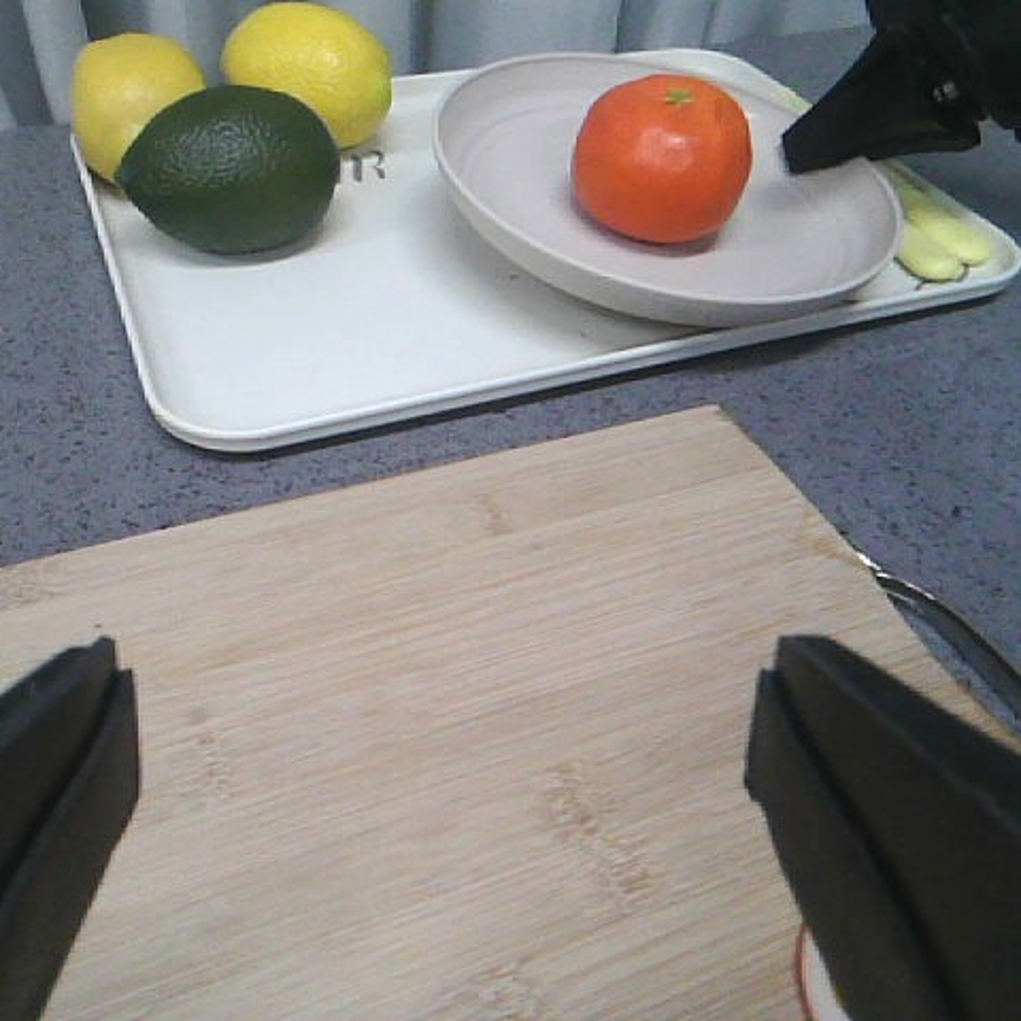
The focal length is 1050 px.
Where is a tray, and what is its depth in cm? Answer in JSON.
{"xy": [394, 320], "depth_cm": 41.1}
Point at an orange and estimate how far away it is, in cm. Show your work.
Pixel: (664, 143)
Endpoints: (579, 129), (745, 185)
Apparent size = √((745 - 579)² + (185 - 129)²) = 175 px
Actual size ≈ 7.1 cm
Distance from the camera = focal length · actual size / apparent size = 1050 · 7.1 / 175 = 42.6 cm
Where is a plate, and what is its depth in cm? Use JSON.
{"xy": [807, 239], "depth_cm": 46.4}
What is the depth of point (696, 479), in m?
0.333
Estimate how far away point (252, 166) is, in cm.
39.8
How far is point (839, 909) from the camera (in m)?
0.103
